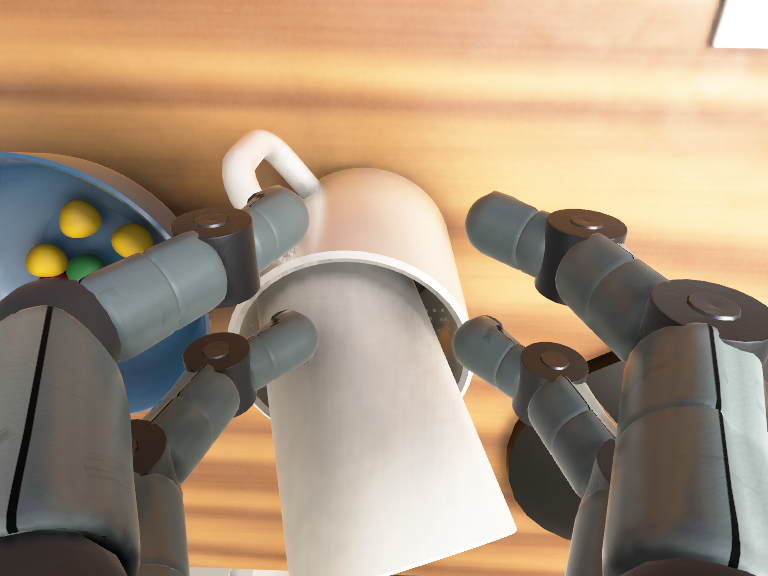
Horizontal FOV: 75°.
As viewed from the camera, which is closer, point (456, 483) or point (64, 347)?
point (64, 347)

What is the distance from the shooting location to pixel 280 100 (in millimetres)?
228

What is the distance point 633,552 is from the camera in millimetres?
48

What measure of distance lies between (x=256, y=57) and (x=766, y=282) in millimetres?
282

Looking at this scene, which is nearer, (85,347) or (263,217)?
(85,347)

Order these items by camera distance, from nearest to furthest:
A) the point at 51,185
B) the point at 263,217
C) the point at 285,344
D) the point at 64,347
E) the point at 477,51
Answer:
the point at 64,347
the point at 263,217
the point at 285,344
the point at 477,51
the point at 51,185

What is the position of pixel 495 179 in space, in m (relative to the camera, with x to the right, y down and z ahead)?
(0.054, -0.053, 0.245)

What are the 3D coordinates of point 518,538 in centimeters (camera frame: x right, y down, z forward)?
(10.5, 19.5, 39.2)

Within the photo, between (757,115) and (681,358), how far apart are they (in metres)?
0.223

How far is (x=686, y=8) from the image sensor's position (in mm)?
205

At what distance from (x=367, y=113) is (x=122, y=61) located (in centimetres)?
11.0

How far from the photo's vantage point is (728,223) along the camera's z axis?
253 millimetres

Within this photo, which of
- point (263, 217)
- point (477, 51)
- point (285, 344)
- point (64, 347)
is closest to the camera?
point (64, 347)

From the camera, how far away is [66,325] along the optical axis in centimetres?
7.0

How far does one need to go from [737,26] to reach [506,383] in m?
0.188

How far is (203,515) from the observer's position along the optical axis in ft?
1.275

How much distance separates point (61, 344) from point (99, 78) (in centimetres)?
20.7

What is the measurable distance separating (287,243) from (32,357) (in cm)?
6.1

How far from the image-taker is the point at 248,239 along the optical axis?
10.3 cm

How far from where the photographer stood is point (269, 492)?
14.65 inches

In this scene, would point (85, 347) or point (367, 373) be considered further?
point (367, 373)

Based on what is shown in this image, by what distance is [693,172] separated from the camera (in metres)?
0.240

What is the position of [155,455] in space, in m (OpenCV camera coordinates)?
(-0.044, 0.032, 0.097)
